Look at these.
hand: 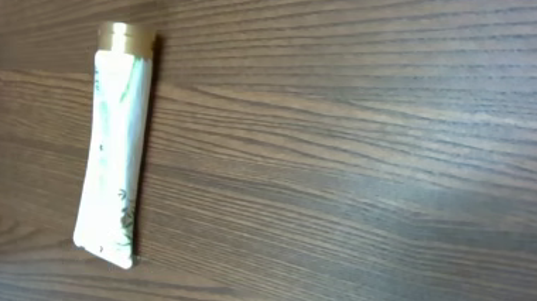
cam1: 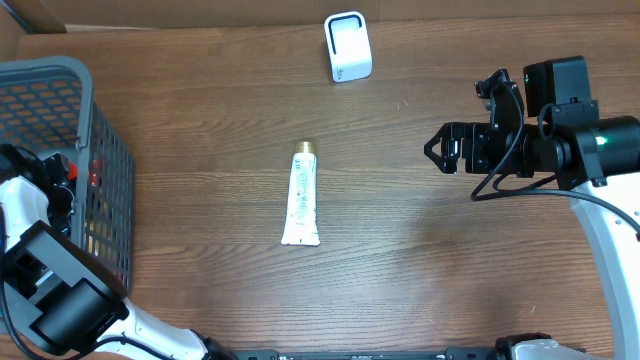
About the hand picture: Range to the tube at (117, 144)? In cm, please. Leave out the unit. 39.3
